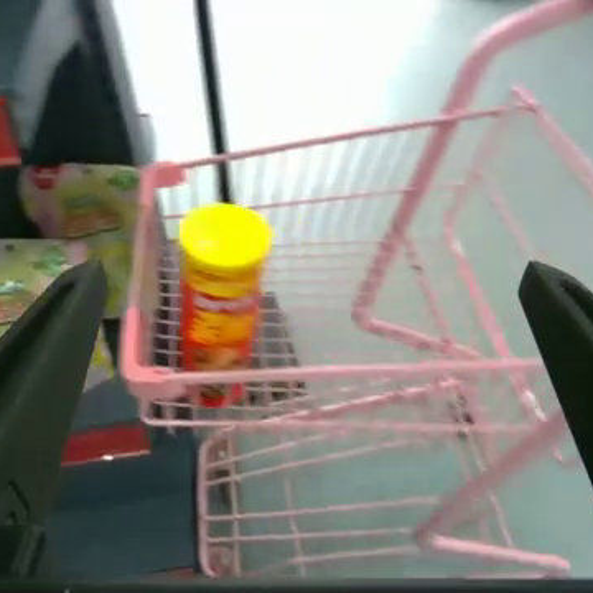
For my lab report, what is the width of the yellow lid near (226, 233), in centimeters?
That'd be about 7.1 centimeters.
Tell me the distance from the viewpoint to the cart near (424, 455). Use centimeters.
It's roughly 115.6 centimeters from the lens.
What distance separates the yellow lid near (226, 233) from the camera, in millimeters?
Estimated at 418 millimeters.
